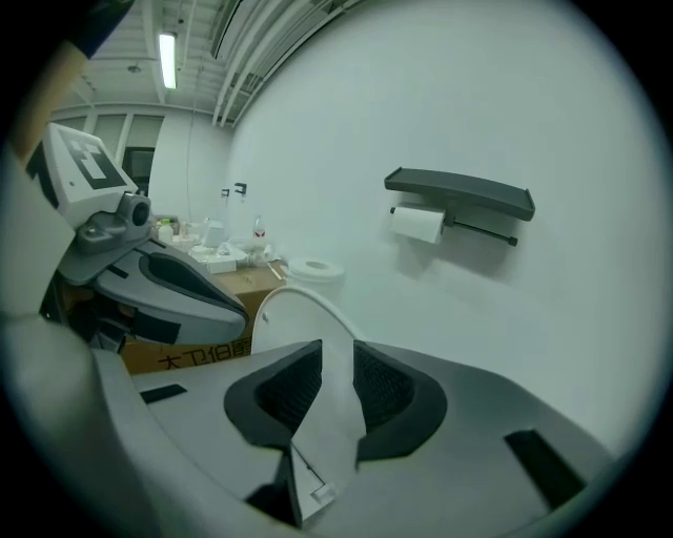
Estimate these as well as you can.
Prompt: how far is the point at x=401, y=248 from the point at x=421, y=307 in real life
Answer in mm.
Response: 159 mm

Prompt: What distance is the point at x=232, y=248 from the camera at, in mm?
Response: 622 mm

Prompt: Depth to the point at x=294, y=151, please. Answer in mm.
Response: 699 mm

Prompt: What's the camera's distance to the point at x=439, y=338, in mm?
Response: 332 mm

Prompt: Of the two, the point at x=334, y=158 and the point at x=421, y=307, which is closest to the camera?
Response: the point at x=421, y=307

